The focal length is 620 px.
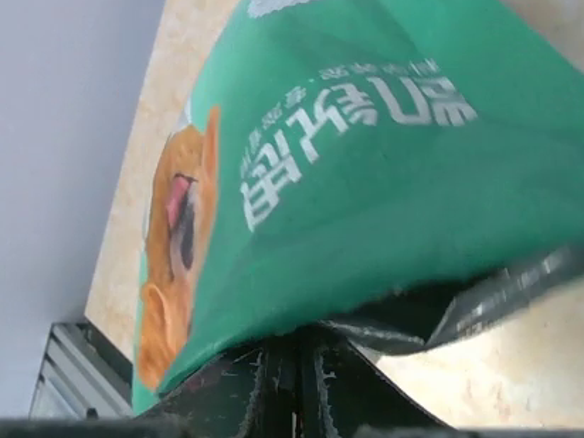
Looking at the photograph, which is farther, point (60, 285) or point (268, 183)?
point (60, 285)

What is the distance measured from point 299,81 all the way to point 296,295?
0.06 m

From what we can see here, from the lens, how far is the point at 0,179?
0.69 meters

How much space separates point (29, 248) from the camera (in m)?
0.74

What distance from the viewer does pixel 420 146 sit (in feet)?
0.42

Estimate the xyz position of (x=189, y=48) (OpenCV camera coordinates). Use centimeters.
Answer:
(-10.7, -17.7, 64.0)

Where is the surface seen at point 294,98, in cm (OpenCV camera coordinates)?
(0.1, -2.8, 14.1)

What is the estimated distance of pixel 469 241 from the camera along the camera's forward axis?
0.384ft

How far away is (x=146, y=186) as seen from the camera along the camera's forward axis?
0.67 meters

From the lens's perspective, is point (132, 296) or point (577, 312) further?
point (132, 296)

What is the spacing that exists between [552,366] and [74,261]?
1.995 feet

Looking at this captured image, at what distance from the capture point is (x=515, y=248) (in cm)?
11.9

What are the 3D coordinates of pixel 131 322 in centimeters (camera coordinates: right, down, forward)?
(-17.3, 11.1, 66.7)

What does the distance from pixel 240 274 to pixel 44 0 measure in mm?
650

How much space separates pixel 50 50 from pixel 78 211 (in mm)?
196

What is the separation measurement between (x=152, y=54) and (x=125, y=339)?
1.038 ft

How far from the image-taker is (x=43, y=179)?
2.373 ft

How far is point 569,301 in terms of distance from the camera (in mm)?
348

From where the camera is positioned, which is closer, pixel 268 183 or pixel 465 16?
pixel 268 183

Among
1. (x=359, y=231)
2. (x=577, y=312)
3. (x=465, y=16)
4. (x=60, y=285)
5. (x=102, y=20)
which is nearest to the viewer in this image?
(x=359, y=231)

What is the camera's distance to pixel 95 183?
769mm

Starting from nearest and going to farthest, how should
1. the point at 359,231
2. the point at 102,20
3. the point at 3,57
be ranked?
the point at 359,231 → the point at 3,57 → the point at 102,20

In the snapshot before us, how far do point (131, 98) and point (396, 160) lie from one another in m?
0.69
